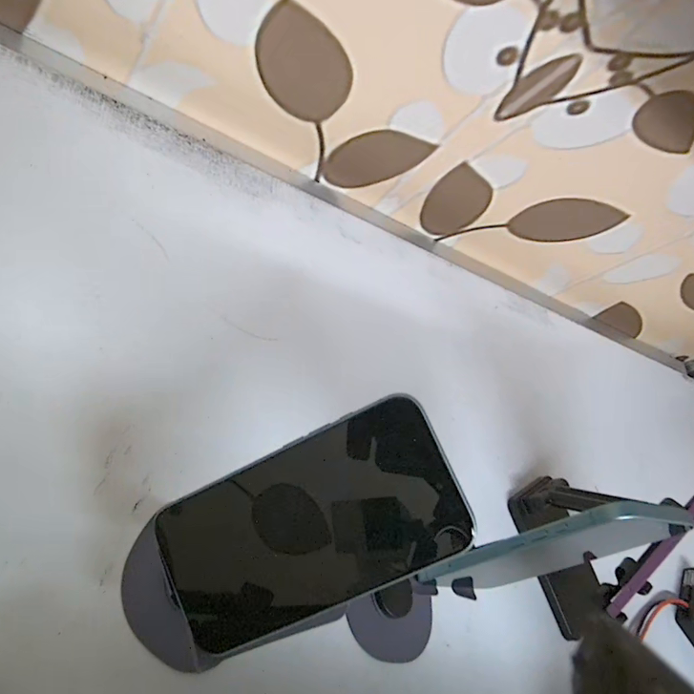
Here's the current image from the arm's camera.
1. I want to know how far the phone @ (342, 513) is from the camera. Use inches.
Approximately 12 in.
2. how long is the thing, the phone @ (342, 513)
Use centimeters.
Somewhere around 15 cm.
